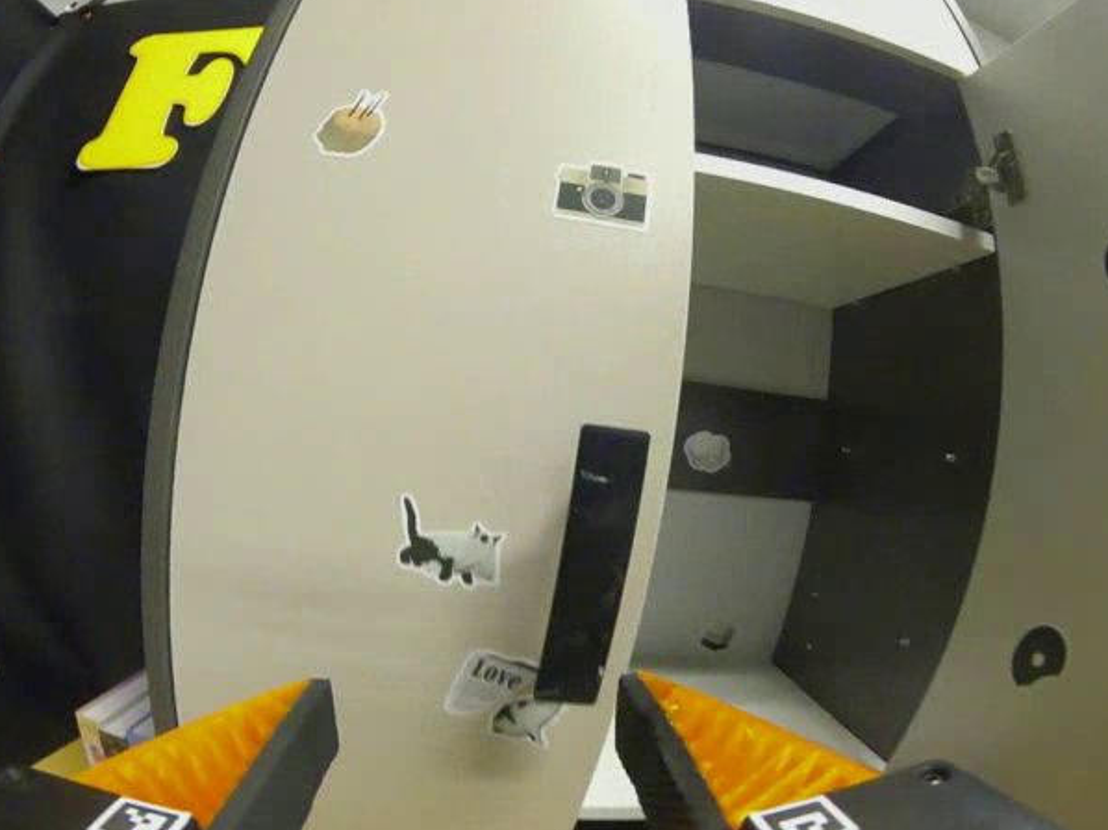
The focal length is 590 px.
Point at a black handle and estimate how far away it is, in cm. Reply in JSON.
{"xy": [606, 477], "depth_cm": 24.1}
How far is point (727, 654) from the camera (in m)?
0.552
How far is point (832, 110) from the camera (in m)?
0.390
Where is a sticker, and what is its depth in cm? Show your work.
Pixel: (451, 554)
Endpoints: (404, 531), (498, 567)
Apparent size = √((498 - 404)² + (567 - 531)²) = 101 px
Actual size ≈ 5.0 cm
Depth = focal length · actual size / apparent size = 590 · 5.0 / 101 = 29.2 cm
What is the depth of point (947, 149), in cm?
31.0
